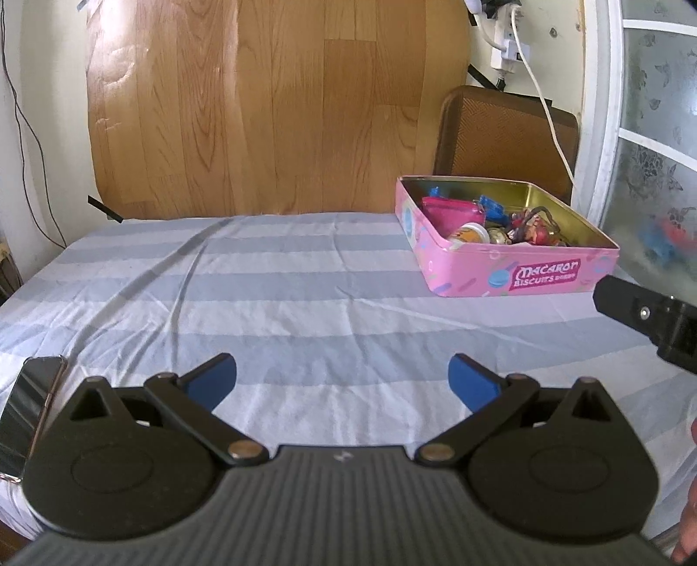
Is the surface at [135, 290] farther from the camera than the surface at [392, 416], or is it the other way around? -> the surface at [135, 290]
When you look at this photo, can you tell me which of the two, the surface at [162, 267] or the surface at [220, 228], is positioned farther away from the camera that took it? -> the surface at [220, 228]
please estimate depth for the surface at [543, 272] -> 34.0 cm
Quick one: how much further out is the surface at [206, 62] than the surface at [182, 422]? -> 36.1 cm
